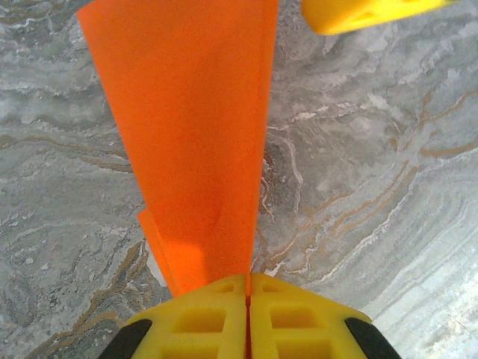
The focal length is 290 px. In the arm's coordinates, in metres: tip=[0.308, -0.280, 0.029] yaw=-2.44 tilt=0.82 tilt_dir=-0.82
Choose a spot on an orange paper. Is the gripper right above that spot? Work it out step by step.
Orange paper: pixel (195, 134)
Where the gripper would land: (248, 290)
Error right in the image ≈ -0.021 m
Error up in the image ≈ 0.059 m
Image right, in the arm's axes = (cos(yaw), sin(yaw)) = (cos(-2.44), sin(-2.44)) = (-0.764, -0.645)
Image up, in the arm's axes = (-sin(yaw), cos(yaw)) = (0.645, -0.764)
Move = error right · image right + error up · image up = -0.021 · (-0.764, -0.645) + 0.059 · (0.645, -0.764) = (0.054, -0.032) m
Goal = tip + move = (0.308, -0.280) + (0.054, -0.032) = (0.362, -0.312) m
Length of the move = √(0.054² + (-0.032)²) = 0.063 m
Lined up (within 0.02 m)? 0.063 ≥ 0.02, so no
